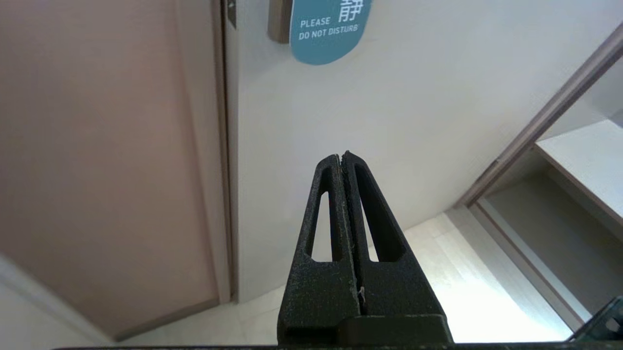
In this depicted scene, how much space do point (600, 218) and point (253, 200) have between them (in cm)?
146.2

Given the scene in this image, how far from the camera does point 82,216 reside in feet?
1.601

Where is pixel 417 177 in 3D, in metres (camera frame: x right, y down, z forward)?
(0.287, -0.005, 0.855)

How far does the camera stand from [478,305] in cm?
106.3

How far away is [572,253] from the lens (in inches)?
46.10

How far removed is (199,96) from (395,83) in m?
0.308

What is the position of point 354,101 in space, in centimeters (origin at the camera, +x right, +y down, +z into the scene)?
(6.8, -12.4, 50.5)

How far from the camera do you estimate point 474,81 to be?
0.619 metres

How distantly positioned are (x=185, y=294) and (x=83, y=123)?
588 millimetres

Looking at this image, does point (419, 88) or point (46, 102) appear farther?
point (419, 88)

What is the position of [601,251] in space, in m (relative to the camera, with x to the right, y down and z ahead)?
(1.104, 0.276, 1.193)

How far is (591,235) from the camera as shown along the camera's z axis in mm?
1232

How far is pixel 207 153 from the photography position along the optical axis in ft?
1.585

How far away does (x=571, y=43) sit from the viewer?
0.678 metres

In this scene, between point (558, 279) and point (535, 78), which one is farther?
point (558, 279)

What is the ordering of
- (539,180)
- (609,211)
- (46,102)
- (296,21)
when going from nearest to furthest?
(296,21), (46,102), (609,211), (539,180)

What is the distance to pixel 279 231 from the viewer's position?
722 millimetres

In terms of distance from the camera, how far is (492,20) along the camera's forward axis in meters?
0.508

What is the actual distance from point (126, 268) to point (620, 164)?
4.806 ft

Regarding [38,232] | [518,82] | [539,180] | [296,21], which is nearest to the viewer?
[296,21]

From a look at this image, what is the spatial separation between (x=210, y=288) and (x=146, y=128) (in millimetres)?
577

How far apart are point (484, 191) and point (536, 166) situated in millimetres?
230

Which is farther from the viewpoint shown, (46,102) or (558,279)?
(558,279)
